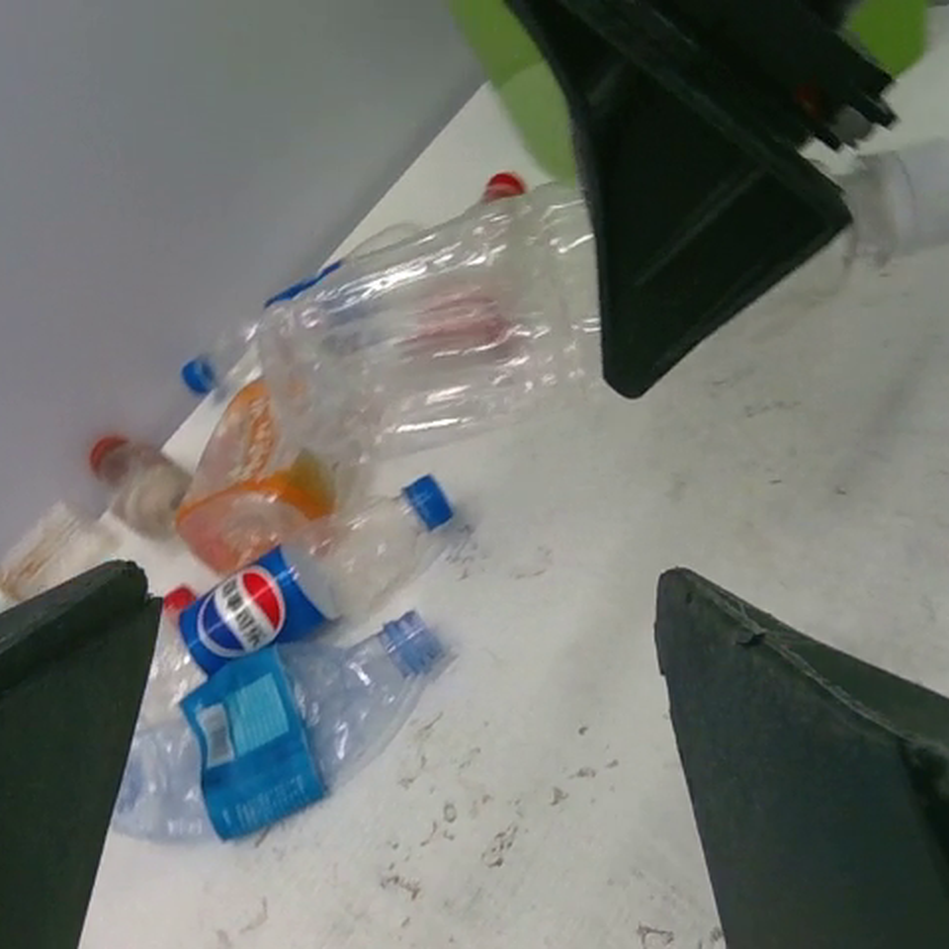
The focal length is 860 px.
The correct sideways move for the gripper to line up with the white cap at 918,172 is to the right.
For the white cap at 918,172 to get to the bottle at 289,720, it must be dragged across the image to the left.
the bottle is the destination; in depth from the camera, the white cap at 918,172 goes farther
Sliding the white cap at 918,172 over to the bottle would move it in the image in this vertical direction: down.
